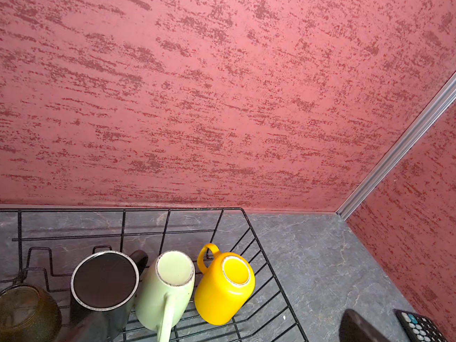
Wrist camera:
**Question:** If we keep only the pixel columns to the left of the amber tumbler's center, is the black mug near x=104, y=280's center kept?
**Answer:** No.

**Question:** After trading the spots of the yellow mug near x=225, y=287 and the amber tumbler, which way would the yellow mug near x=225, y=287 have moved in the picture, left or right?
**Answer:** Left.

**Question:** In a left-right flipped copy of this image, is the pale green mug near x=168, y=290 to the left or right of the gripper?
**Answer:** Right.

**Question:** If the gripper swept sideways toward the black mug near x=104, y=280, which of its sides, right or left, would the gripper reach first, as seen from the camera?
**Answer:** Right.

